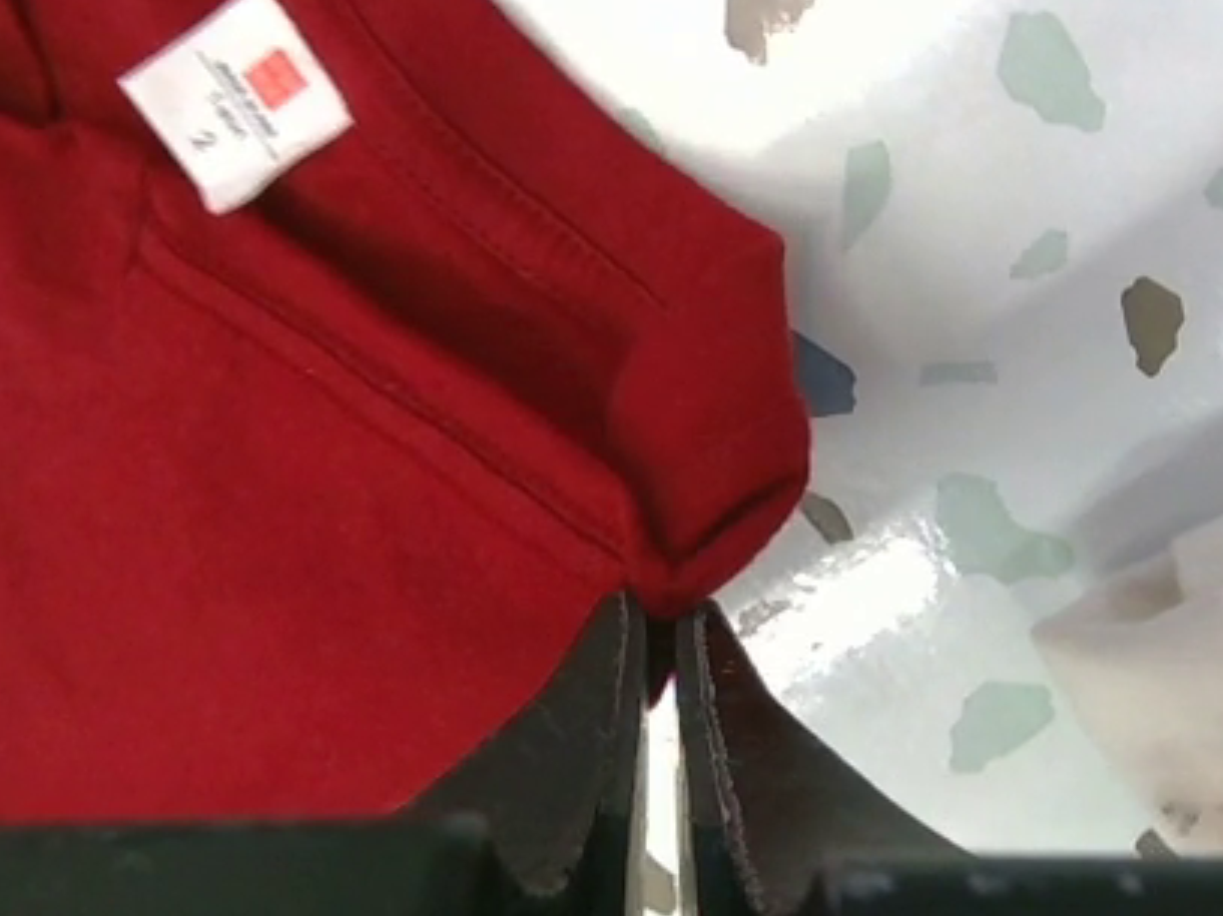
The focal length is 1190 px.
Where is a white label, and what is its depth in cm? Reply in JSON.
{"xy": [238, 97], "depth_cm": 17.3}
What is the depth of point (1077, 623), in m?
0.158
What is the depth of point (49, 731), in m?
0.223
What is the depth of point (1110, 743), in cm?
15.3
